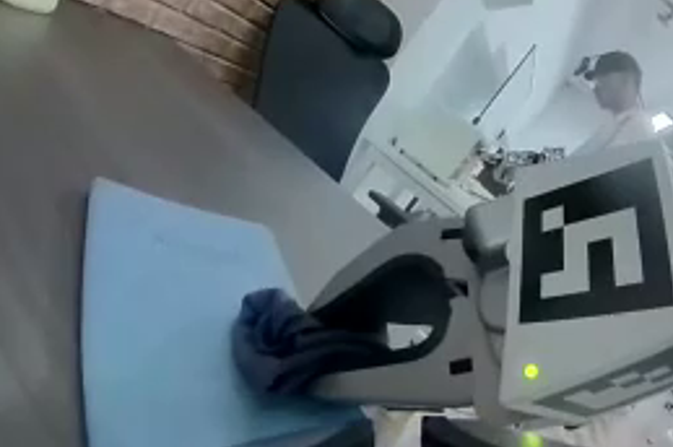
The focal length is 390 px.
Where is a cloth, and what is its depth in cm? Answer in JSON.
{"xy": [279, 346], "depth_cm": 19.6}
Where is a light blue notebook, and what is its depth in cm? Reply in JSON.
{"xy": [170, 274], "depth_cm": 22.2}
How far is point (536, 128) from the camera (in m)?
4.079
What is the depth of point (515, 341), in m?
0.125
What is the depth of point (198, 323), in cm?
20.8
